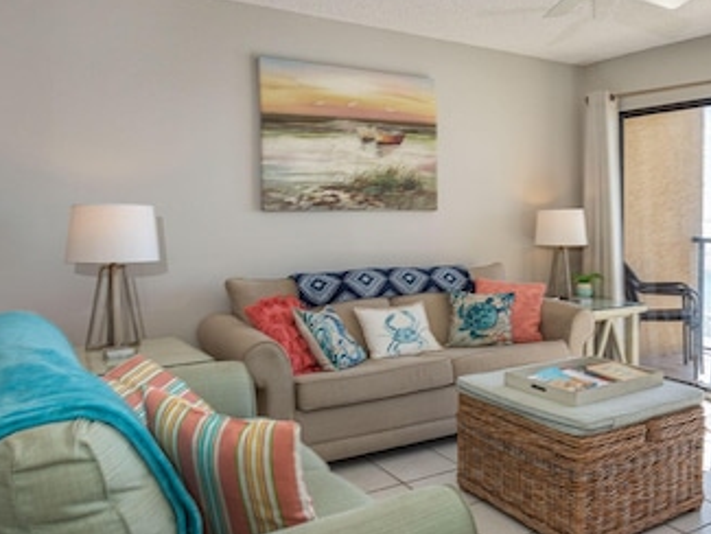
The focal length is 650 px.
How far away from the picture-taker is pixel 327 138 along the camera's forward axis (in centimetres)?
391

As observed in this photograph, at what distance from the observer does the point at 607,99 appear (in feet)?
14.8

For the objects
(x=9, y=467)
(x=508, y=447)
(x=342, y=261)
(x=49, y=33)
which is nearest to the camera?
(x=9, y=467)

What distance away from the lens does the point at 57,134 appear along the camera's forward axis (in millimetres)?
3376

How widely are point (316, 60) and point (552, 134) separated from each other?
2.01 meters

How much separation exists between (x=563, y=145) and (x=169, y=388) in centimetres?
389

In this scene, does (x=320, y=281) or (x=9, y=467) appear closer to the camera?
(x=9, y=467)

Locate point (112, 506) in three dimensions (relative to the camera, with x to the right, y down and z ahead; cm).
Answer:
(-38, 38, 115)

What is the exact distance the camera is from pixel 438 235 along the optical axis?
4.37m

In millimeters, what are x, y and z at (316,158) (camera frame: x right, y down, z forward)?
(-216, -658, 3902)

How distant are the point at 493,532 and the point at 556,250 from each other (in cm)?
275

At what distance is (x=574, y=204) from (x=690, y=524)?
2963 mm

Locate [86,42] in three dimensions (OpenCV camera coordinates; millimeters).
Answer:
(-1314, -1131, 3376)

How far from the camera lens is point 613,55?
456 centimetres

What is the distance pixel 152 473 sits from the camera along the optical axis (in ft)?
4.18

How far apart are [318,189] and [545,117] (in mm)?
2000

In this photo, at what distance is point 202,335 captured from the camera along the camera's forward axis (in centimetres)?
355

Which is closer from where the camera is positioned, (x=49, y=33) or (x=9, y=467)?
(x=9, y=467)

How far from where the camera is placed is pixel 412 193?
4.20m

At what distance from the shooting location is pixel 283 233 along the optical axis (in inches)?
154

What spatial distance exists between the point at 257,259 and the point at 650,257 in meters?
2.87

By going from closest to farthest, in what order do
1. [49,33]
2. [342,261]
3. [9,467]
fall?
[9,467], [49,33], [342,261]

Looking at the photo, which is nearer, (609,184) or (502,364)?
(502,364)
